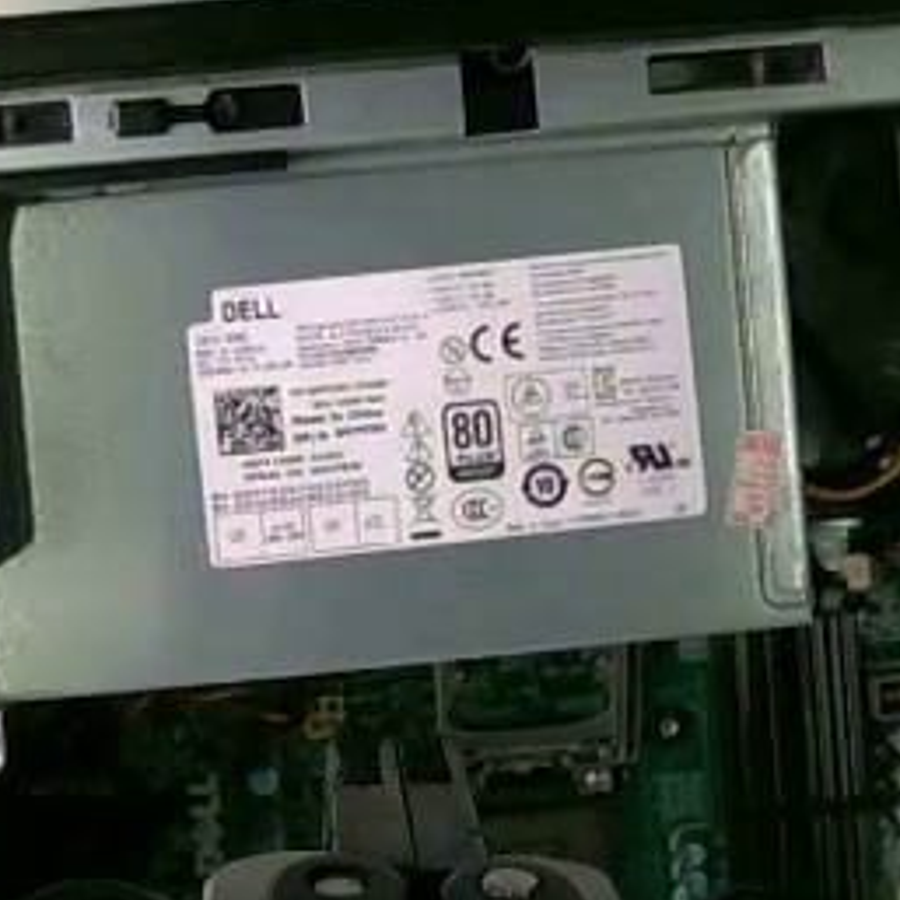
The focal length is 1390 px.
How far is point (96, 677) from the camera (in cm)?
21.3
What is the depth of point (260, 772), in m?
0.352
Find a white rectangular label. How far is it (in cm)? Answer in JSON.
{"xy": [502, 397], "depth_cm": 21.5}
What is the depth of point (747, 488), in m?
0.216
